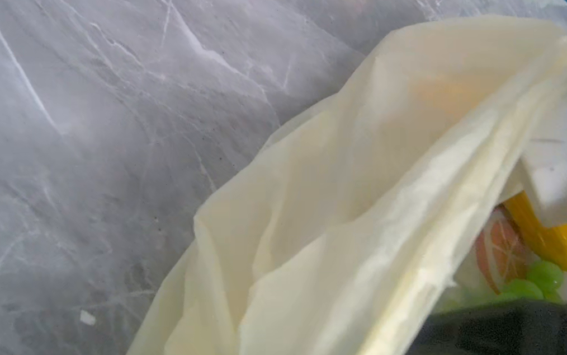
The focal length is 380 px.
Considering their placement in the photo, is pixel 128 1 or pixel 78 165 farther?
pixel 128 1

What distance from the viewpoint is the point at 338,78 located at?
0.230 m

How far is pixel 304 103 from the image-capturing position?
0.209 metres

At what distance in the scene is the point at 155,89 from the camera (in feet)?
0.535

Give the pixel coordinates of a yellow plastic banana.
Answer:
(543,233)

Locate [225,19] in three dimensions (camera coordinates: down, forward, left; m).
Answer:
(-0.075, 0.195, 0.032)

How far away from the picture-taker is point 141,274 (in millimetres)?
138

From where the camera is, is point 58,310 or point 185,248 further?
point 185,248

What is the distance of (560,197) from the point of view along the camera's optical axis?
0.113m

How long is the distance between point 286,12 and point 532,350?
0.195 metres

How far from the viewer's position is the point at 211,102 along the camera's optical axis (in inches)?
6.96

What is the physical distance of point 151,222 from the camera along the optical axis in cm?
14.6

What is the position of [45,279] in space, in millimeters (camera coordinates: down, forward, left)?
(33, 120, 83)

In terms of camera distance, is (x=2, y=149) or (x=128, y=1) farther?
(x=128, y=1)

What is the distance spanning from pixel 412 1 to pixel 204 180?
225 mm

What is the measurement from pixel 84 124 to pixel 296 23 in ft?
0.437

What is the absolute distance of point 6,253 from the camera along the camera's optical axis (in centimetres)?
11.6

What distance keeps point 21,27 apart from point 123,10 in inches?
1.68
